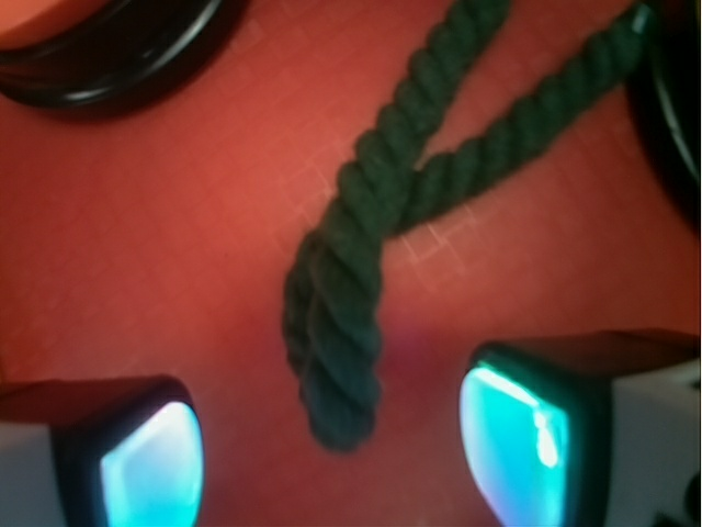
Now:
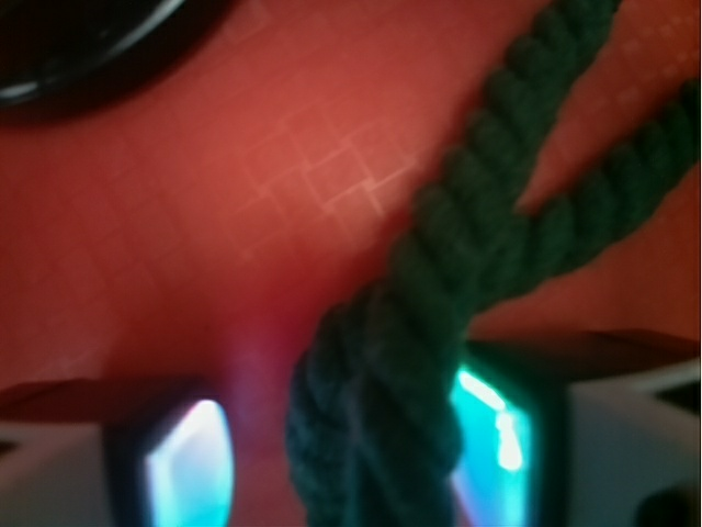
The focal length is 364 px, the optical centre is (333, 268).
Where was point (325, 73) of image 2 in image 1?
[302, 68]
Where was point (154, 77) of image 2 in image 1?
[185, 81]
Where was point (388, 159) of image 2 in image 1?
[349, 124]
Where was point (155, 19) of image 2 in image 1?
[183, 40]
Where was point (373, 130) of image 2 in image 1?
[337, 104]
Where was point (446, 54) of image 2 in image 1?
[389, 45]
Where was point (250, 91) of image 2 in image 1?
[251, 85]
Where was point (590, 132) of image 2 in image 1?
[506, 90]
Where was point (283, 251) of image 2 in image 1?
[277, 195]
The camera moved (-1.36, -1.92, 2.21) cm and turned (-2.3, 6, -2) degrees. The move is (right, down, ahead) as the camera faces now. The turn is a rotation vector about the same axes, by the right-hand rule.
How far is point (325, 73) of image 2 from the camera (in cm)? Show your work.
In image 1: (302, 68)
Lens distortion: small
With the camera's turn undone = (302, 68) rotated by (2.3, -6, 2) degrees = (269, 44)
Shift in x = 269 − 325 = -56 px
Pixels from centre = 269 − 333 = -64 px
Depth = (focal length × move right − pixels from centre × move ahead) ÷ shift = (364 × (-1.36) − (-64) × 2.21) ÷ (-56) = (-495.04 − (-141.44)) ÷ (-56) = -353.6 ÷ (-56) = 6.3 cm
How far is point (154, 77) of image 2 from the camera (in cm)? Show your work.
In image 1: (185, 81)
Lens distortion: too large to triangulate
Estimated depth ≈ 6.2 cm
